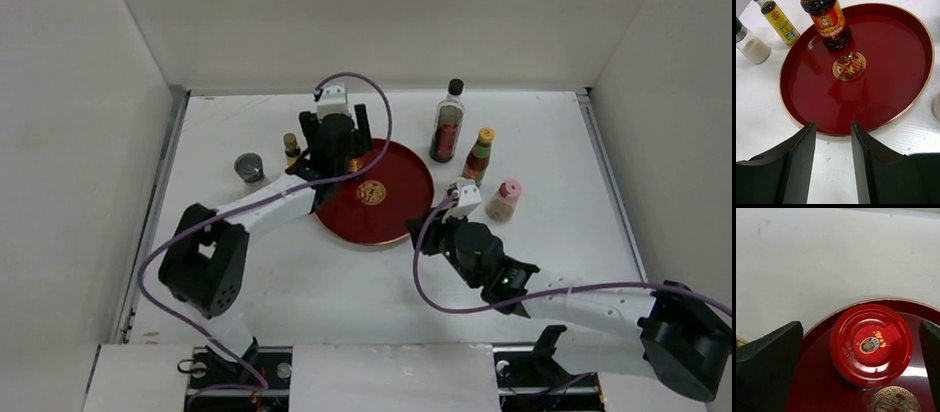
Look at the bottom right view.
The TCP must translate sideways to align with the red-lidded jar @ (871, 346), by 0.8 cm right.
